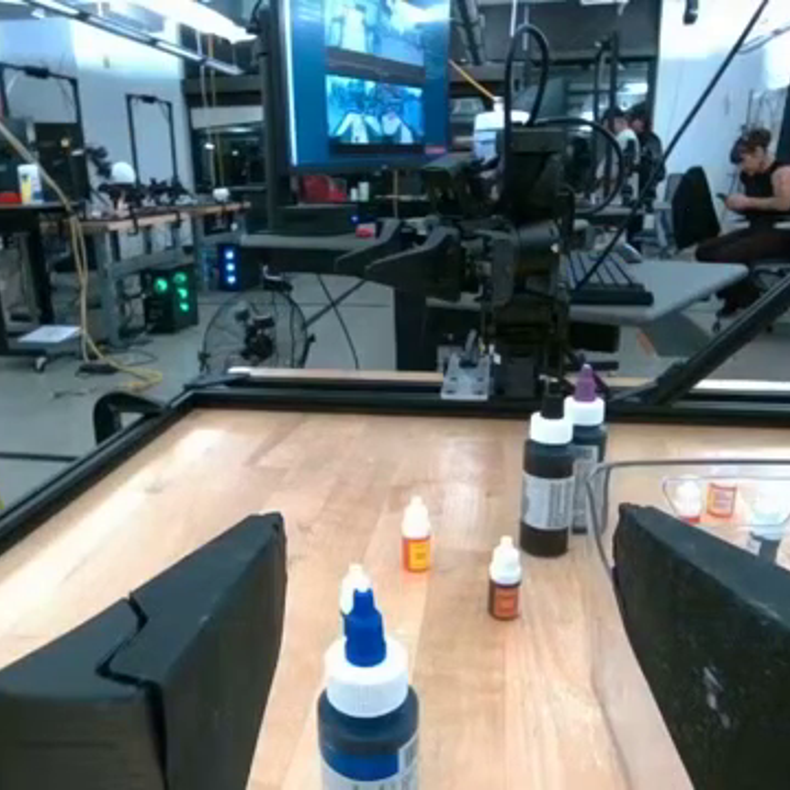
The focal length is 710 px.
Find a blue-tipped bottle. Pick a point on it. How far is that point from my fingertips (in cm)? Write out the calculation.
Where the fingertips would meet: pixel (445, 527), depth ≈ 11.0 cm
Blue-tipped bottle: pixel (367, 701), depth ≈ 22.7 cm
Ahead = object depth - fingertip depth = 22.7 - 11.0 = 11.7 cm
Right of the fingertips ≈ -1.4 cm
Down from the fingertips ≈ 7.6 cm
Total distance = √(ahead² + right² + down²) = √(11.7² + (-1.4)² + 7.6²) = 14.0 cm
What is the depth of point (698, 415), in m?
0.701
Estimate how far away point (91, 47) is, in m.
4.943
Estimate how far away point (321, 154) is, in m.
1.246
